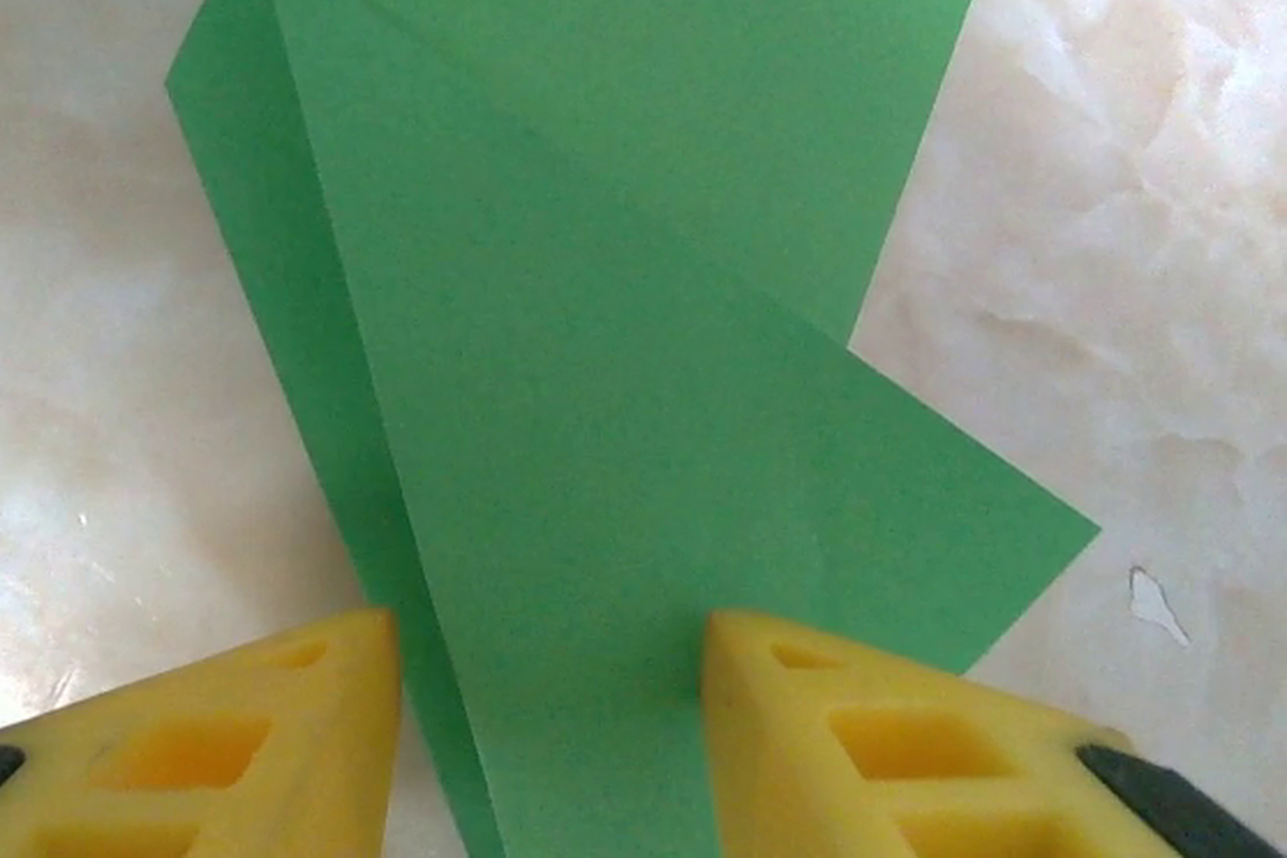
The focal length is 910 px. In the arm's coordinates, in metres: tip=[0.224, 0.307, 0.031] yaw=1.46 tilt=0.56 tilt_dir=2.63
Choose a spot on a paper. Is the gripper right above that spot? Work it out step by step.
Paper: pixel (560, 65)
Spot straight below the gripper: (542, 642)
Gap right in the picture ~ 0.006 m
Gap up in the picture ~ 0.069 m
Picture right, in the arm's axes = (cos(yaw), sin(yaw)) = (cos(1.46), sin(1.46)) = (0.111, 0.994)
Picture up, in the arm's axes = (-sin(yaw), cos(yaw)) = (-0.994, 0.111)
Move = gap right * picture right + gap up * picture up = 0.006 * (0.111, 0.994) + 0.069 * (-0.994, 0.111) = (-0.068, 0.014) m
Target = tip + move = (0.224, 0.307) + (-0.068, 0.014) = (0.156, 0.321) m
Length of the move = sqrt((-0.068)**2 + 0.014**2) = 0.069 m
Lined up (within 0.02 m)? 0.069 >= 0.02, so no
